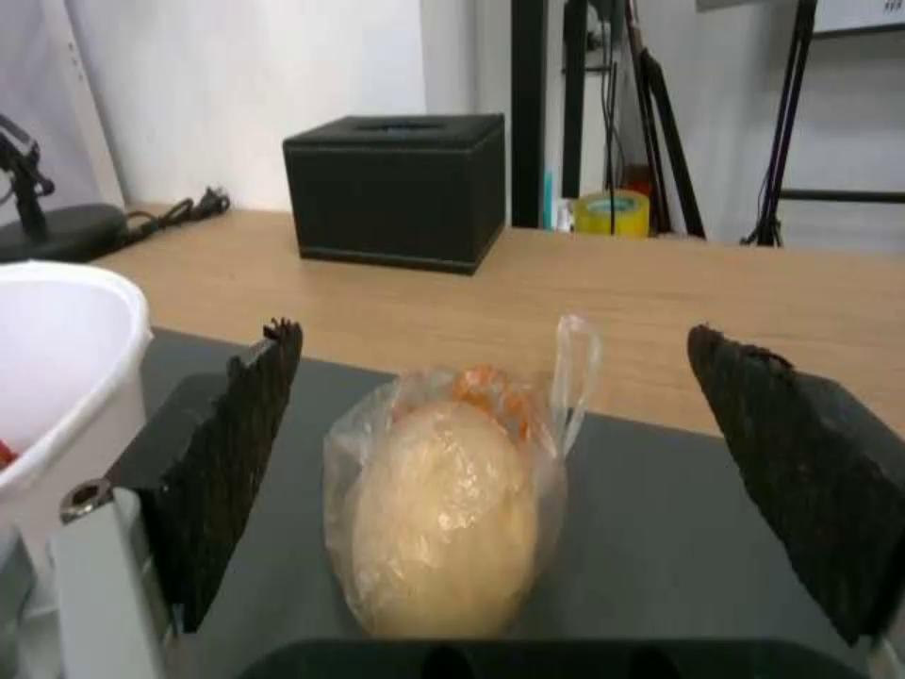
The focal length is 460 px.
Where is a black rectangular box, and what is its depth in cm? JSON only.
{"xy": [401, 191], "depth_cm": 43.1}
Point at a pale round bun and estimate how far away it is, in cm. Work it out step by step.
Position in the image: (444, 531)
Opposite edges: (354, 519), (536, 519)
Size in the image = 536 - 354 = 182 px
Physical size: about 7.1 cm
Depth = focal length * physical size / size in the image = 460 * 7.1 / 182 = 17.9 cm
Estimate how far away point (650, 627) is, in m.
0.173
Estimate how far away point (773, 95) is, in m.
2.166
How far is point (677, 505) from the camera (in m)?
0.213
